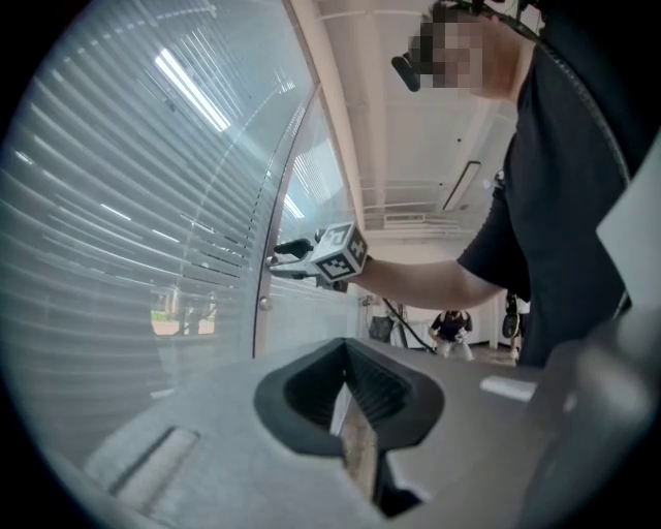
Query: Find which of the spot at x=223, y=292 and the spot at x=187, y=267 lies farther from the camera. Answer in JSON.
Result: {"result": "spot at x=223, y=292"}
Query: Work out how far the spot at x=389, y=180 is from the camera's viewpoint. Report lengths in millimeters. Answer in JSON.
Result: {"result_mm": 2807}
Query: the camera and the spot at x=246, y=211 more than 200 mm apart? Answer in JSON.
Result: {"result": true}
